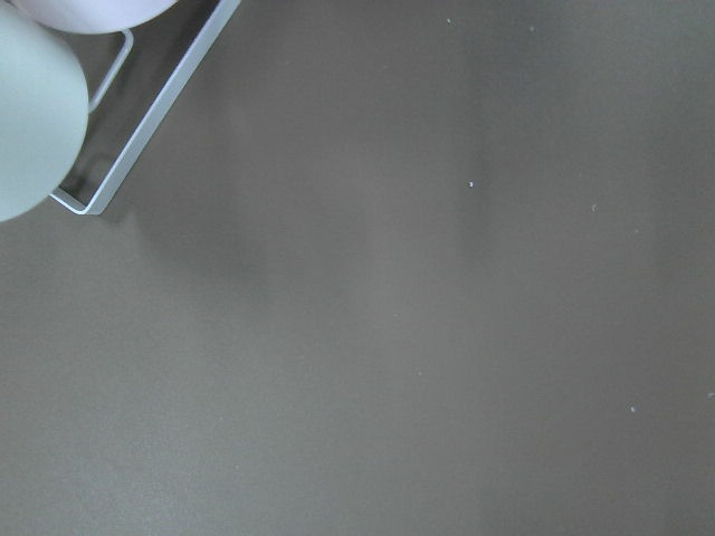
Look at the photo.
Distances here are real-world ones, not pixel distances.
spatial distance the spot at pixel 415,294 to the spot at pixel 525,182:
7.8 centimetres
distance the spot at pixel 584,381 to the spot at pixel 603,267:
5.9 centimetres
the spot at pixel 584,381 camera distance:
26.6 centimetres
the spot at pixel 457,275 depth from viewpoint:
26.5 centimetres
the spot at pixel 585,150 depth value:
25.6 centimetres
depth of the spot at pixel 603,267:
26.1 centimetres
